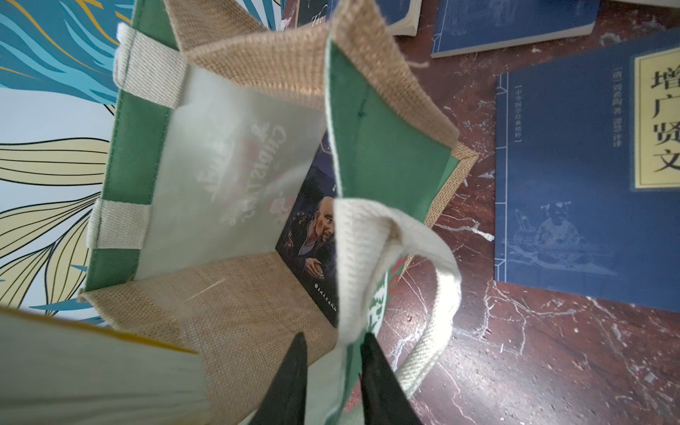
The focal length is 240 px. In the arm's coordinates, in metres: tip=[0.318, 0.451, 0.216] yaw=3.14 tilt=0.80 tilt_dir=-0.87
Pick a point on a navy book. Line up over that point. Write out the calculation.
Navy book: at (570, 202)
Where the gripper would land: (438, 278)
Offset right in the image: about 0.109 m
Offset up in the image: about 0.068 m
Image right, in the arm's axes = (cos(yaw), sin(yaw)) = (cos(3.14), sin(3.14)) = (-1.000, 0.002)
Image up, in the arm's axes = (-sin(yaw), cos(yaw)) = (-0.002, -1.000)
Move = offset right * image right + offset up * image up = 0.109 * (-1.000, 0.002) + 0.068 * (-0.002, -1.000) = (-0.109, -0.068) m
Target = tip + move = (0.318, 0.451) + (-0.109, -0.068) = (0.209, 0.383) m
Distance to move = sqrt((-0.109)^2 + (-0.068)^2) = 0.128 m
Lined up already (within 0.02 m)? 0.128 >= 0.02, so no
